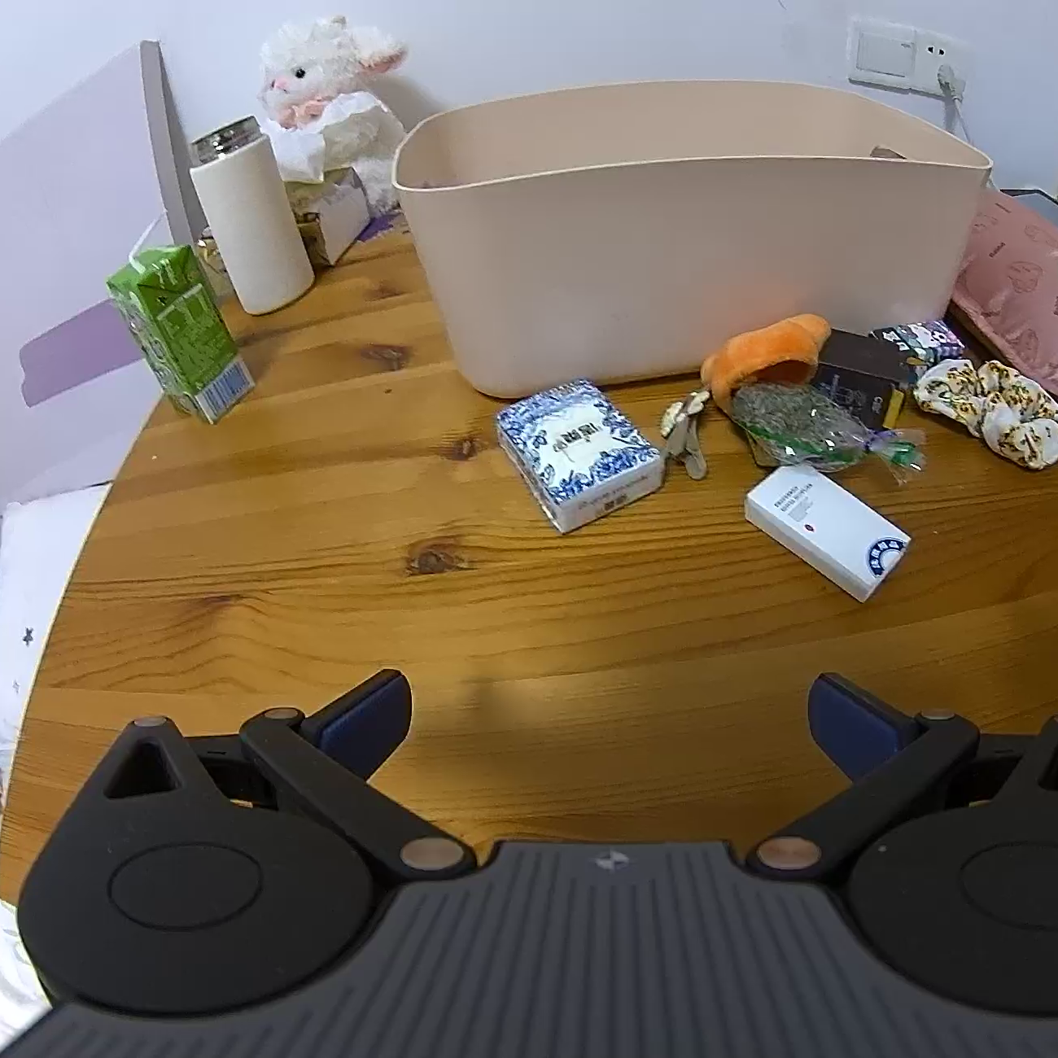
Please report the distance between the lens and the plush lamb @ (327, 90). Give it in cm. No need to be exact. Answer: 41 cm
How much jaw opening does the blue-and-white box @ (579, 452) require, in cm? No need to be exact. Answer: 5 cm
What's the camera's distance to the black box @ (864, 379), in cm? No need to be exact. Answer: 25 cm
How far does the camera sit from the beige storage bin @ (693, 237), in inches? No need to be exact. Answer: 9 in
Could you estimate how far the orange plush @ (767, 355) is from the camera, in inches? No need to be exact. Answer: 9 in
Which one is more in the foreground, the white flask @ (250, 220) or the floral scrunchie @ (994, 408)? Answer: the floral scrunchie
